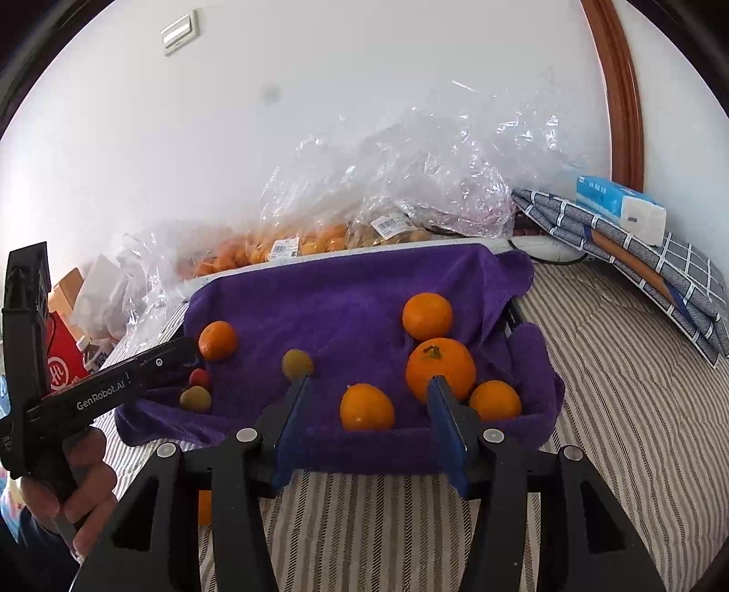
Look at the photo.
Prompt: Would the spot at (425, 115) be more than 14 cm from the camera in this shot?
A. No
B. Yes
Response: B.

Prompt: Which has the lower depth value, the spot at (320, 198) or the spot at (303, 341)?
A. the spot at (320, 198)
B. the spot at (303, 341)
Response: B.

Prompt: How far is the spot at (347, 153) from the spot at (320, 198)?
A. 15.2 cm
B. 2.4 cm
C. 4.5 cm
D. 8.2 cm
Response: D.

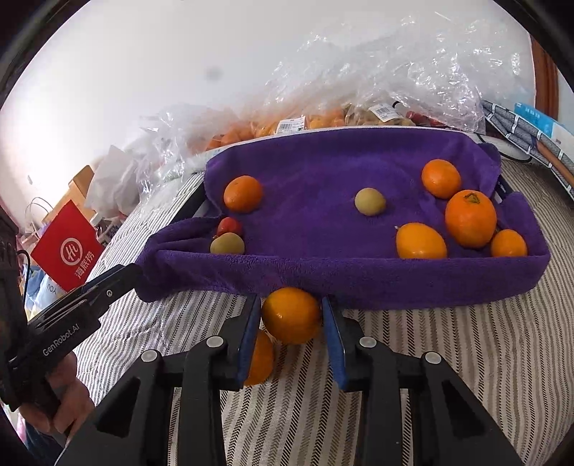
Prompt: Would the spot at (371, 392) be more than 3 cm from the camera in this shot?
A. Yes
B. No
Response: A.

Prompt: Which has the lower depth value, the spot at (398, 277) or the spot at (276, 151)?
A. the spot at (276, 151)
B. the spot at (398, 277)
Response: B.

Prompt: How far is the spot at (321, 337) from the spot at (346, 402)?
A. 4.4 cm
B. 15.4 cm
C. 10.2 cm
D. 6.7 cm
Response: A.

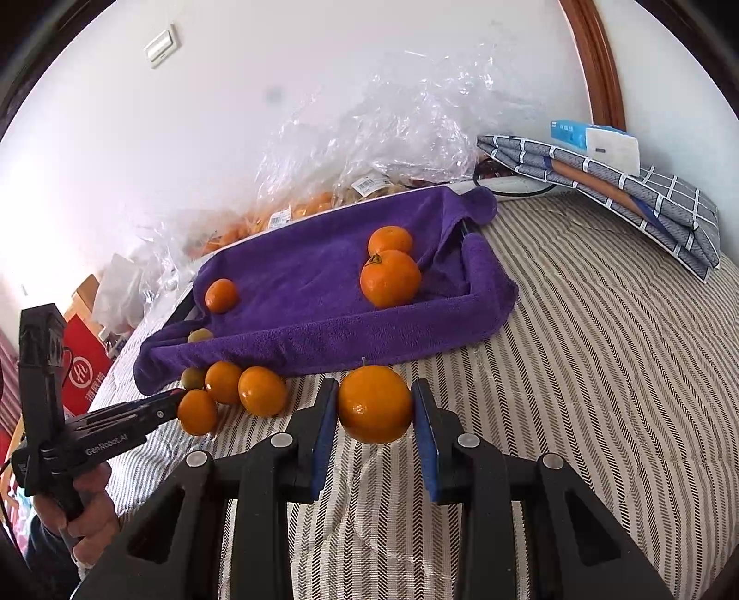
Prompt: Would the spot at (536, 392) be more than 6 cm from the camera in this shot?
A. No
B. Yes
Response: B.

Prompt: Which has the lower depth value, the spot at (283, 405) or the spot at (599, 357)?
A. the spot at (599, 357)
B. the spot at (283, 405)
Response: A.

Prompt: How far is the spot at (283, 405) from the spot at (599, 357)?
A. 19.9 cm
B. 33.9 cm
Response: A.

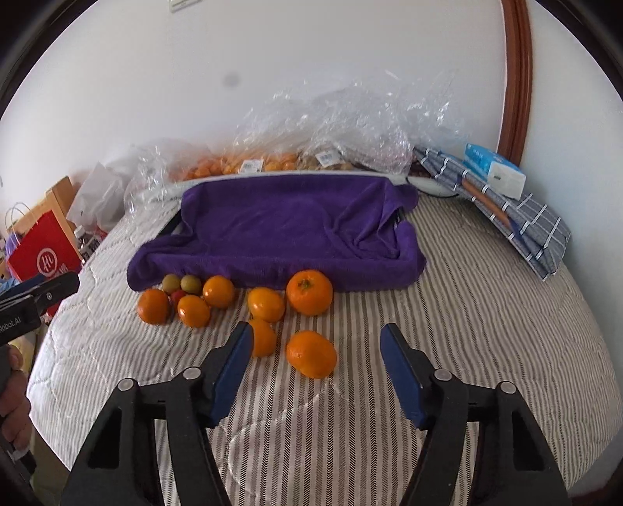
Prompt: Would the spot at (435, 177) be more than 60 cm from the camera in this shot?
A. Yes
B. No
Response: B.

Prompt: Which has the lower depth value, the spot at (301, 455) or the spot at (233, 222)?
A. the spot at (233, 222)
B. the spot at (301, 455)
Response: B.

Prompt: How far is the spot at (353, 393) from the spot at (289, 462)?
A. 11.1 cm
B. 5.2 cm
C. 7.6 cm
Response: C.

